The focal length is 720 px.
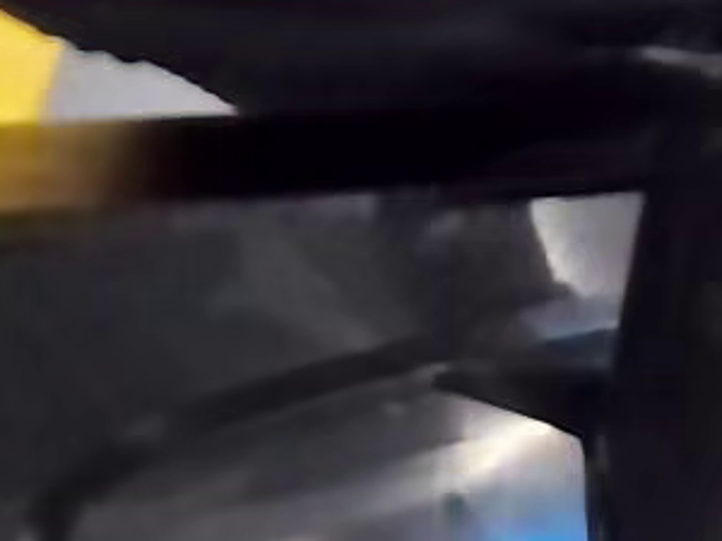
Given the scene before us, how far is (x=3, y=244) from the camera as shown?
0.068m

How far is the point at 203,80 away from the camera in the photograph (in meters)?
0.073

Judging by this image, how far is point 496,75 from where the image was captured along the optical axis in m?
0.063

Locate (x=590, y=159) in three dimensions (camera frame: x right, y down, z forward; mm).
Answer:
(23, -11, 69)

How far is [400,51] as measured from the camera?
2.39 inches

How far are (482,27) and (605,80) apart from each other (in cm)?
1.4

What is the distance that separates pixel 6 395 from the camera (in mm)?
90

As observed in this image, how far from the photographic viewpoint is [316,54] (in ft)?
0.209

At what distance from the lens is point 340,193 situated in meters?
0.066

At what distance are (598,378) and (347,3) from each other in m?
0.054

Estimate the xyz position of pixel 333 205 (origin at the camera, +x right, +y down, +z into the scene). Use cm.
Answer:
(-0.2, -0.6, 6.5)

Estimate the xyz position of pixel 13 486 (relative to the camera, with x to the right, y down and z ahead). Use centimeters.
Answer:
(-4.1, 2.6, 9.2)

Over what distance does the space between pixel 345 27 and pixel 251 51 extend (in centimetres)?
1.0

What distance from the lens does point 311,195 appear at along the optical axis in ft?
0.214

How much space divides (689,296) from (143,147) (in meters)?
0.052

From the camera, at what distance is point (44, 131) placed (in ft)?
0.250

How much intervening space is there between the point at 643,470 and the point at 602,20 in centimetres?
3.7
